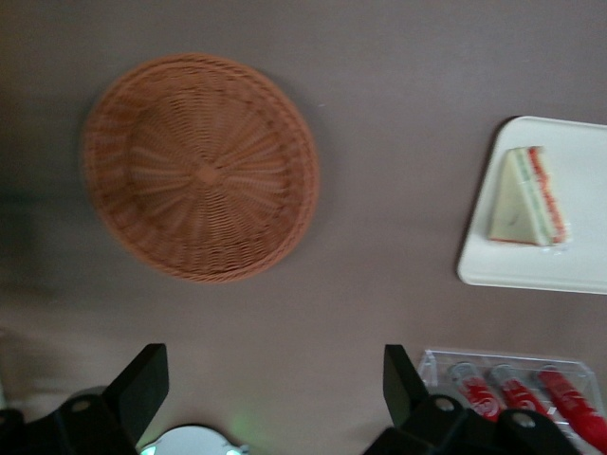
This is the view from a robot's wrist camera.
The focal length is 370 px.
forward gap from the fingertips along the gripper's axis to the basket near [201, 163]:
0.354 m
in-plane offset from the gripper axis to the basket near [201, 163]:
left: 0.127 m, up: 0.089 m
